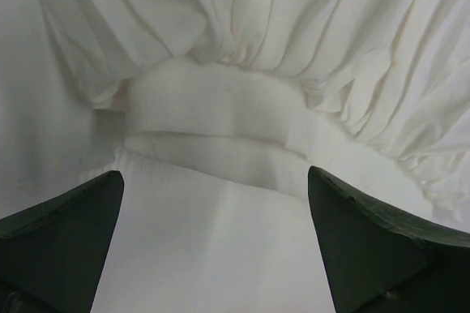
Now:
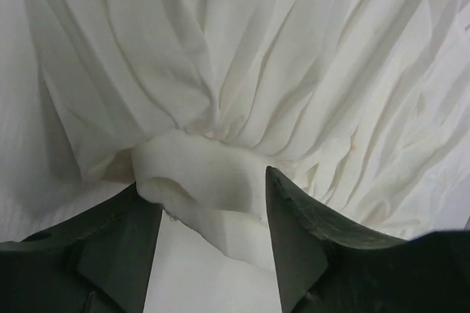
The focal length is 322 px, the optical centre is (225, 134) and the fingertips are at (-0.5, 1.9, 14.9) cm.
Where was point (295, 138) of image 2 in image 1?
[320, 53]
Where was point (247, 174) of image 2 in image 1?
[268, 101]
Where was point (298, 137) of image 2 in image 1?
[324, 52]
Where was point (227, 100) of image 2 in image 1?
[240, 16]
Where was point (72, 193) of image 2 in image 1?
[89, 118]
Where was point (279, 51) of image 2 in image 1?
out of view
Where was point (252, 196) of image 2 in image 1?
[275, 124]
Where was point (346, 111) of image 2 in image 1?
[380, 16]
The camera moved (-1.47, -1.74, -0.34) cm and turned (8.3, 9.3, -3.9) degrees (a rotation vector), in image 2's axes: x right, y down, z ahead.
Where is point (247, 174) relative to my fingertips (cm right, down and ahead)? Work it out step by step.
Match in image 1: (268, 101)
Lens distortion: small
With the camera's turn undone = (268, 101) rotated by (-8.3, -9.3, 3.9) degrees = (216, 149)
Disparity in x = 216 - 247 = -31 px
Pixels from centre = 216 - 225 = -9 px
Depth = (focal length * move right - pixels from centre * move ahead) / disparity = (322 * (-1.47) - (-9) * (-0.34)) / (-31) = (-473.34 - 3.06) / (-31) = -476.4 / (-31) = 15.4 cm
Right of the camera = (x - centre x) * depth / focal length = (247 - 225) * 15.4 / 322 = 1.1 cm
Down from the camera = (y - centre y) * depth / focal length = (174 - 134) * 15.4 / 322 = 1.9 cm
From the fingertips = (right, down, depth) - fingertips = (1.1, 1.9, 15.4) - (-0.5, 1.9, 14.9) = (1.6, 0.0, 0.5) cm
Is that point where the fingertips would close? yes
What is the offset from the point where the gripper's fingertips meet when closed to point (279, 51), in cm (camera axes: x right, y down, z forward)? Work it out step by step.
Match in image 1: out of view, so can't triangulate
Estimated depth ~ 15.3 cm
Right of the camera = (x - centre x) * depth / focal length = (279 - 225) * 15.3 / 322 = 2.6 cm
Down from the camera = (y - centre y) * depth / focal length = (51 - 134) * 15.3 / 322 = -3.9 cm
From the fingertips = (right, down, depth) - fingertips = (2.6, -3.9, 15.3) - (-0.5, 1.9, 14.9) = (3.1, -5.8, 0.4) cm
Is that point where the fingertips would close? no
